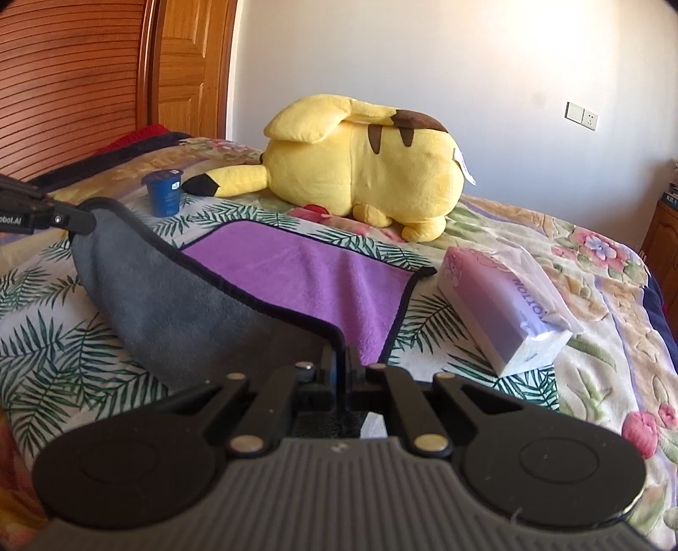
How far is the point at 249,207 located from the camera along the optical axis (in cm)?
50.3

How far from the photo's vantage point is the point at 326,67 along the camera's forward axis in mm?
1361

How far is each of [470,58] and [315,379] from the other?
1.554 metres

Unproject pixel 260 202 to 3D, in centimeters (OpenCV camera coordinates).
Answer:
(-14.4, -13.7, 54.1)

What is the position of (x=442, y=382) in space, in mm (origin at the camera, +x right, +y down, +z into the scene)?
(28, 29, 82)

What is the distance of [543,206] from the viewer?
1.270m

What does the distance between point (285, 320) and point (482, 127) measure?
4.796ft

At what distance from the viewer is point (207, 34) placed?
4.033 ft

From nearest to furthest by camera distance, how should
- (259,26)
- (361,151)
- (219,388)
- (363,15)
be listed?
1. (219,388)
2. (361,151)
3. (363,15)
4. (259,26)

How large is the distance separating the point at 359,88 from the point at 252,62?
69.8cm

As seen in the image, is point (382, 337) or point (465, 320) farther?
point (465, 320)

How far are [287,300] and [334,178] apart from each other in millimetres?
297

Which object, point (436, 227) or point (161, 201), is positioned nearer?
point (161, 201)

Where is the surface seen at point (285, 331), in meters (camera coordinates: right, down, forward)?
(-0.029, 0.027, 0.161)

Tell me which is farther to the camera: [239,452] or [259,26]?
[259,26]

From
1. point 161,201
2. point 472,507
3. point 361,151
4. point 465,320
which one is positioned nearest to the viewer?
point 472,507

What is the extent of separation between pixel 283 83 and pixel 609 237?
1929mm

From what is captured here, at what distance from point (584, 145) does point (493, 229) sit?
1049mm

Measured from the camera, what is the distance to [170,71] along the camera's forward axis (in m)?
1.144

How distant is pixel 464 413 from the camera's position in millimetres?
65

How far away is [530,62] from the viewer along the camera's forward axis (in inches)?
38.16

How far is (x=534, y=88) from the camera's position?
1029 millimetres

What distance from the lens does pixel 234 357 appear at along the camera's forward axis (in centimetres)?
16.9
